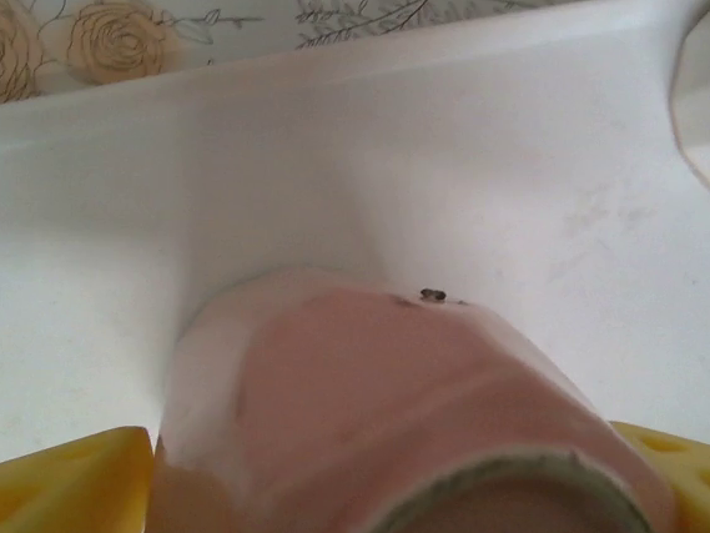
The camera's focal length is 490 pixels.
The camera sees the spot at 25,382 at a depth of 14.1 cm.
From where the picture was taken, the spot at 144,182 is about 14.7 cm away.
From the spot at 437,102 to the spot at 199,83 it is 7.8 cm.
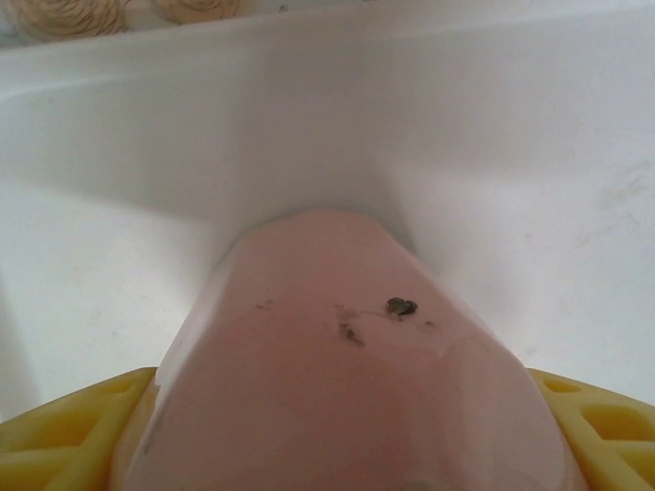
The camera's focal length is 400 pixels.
The camera sees the spot at 348,42 at a depth of 13.2 cm.
From where the picture was taken, the spot at 353,119 is about 13.7 cm away.
From the spot at 621,183 to the spot at 353,119 it is 10.8 cm.
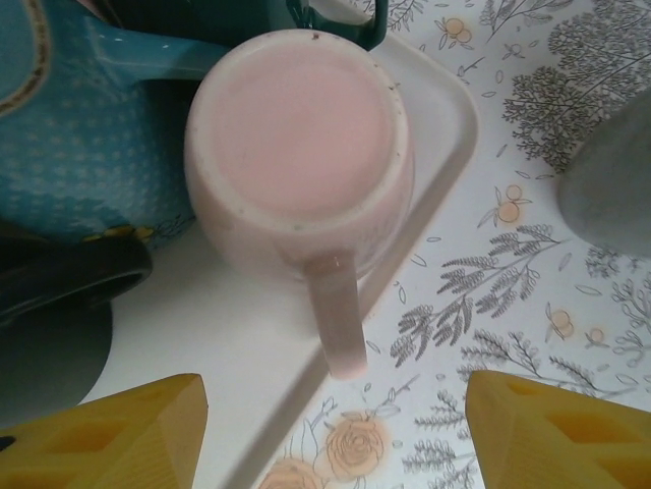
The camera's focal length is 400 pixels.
The camera sees the spot at 297,246 at a depth of 9.5 cm.
From where the picture was taken, the spot at 44,258 is about 13.0 cm away.
From the spot at 439,62 to the spot at 297,246 it is 16.9 cm.
